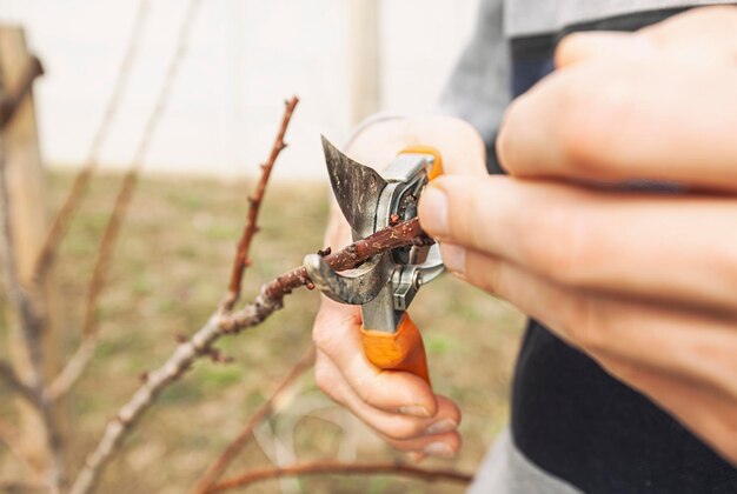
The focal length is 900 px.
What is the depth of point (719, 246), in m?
0.28
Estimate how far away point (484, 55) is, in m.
0.64
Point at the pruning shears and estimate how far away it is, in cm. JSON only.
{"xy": [385, 267], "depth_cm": 42.9}
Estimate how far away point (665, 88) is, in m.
0.28
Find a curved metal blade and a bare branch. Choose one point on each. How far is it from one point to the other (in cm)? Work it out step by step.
Curved metal blade: pixel (353, 189), depth ≈ 40.9 cm
Bare branch: pixel (254, 209), depth ≈ 47.7 cm
Difference across the image ≈ 5.4 cm
Depth difference = 47.7 − 40.9 = 6.8 cm
Total distance = √(difference across the image² + depth difference²) = √(5.4² + 6.8²) = 8.7 cm
